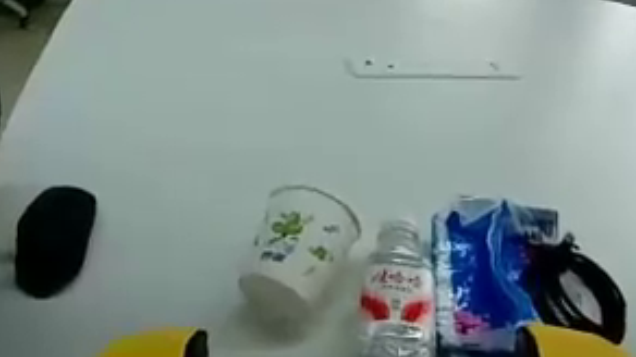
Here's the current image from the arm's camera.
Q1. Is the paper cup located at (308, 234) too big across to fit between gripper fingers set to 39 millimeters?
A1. yes

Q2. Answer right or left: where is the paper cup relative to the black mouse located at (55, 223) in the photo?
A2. right

